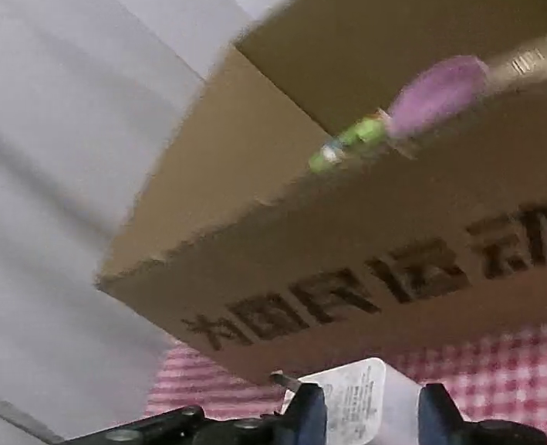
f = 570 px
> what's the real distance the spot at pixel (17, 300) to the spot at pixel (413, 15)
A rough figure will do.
1095 millimetres
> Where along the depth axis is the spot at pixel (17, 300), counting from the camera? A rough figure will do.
1178 millimetres
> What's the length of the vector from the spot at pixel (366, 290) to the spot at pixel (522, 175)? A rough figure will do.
85 millimetres
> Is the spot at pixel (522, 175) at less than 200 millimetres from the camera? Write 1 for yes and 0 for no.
1
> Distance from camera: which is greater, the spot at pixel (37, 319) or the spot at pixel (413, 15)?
The spot at pixel (37, 319)
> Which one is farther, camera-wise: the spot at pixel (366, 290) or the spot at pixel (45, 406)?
The spot at pixel (45, 406)
